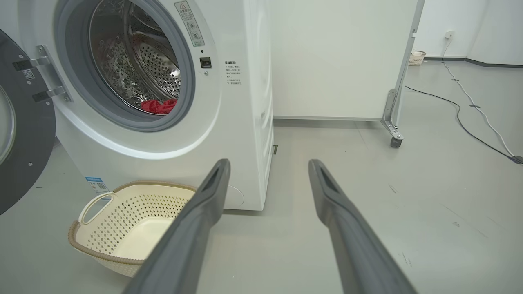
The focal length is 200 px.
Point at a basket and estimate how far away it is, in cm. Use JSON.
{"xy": [117, 237], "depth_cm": 54.4}
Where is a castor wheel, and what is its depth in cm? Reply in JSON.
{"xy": [394, 142], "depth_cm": 87.1}
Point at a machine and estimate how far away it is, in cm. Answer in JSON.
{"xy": [151, 66], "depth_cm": 74.4}
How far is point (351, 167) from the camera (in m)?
0.794
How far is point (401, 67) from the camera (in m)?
0.854
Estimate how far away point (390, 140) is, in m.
0.940
